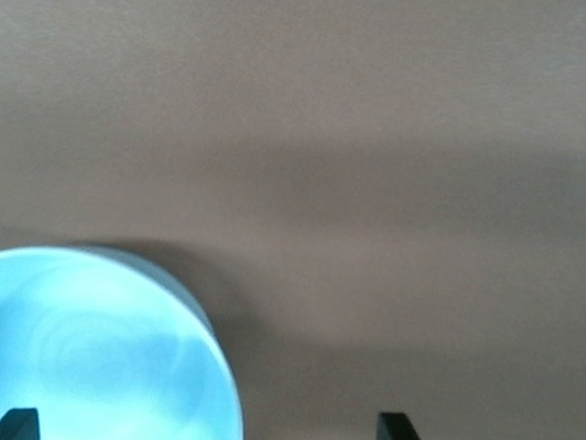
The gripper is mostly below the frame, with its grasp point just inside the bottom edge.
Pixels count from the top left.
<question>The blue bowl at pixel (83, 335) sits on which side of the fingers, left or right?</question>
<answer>From the hand's current position, the blue bowl at pixel (83, 335) is to the left.</answer>
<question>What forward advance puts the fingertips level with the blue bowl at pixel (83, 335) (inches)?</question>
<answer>Along where the gripper points, the separation between its tips and the blue bowl at pixel (83, 335) is 2.2 inches.</answer>
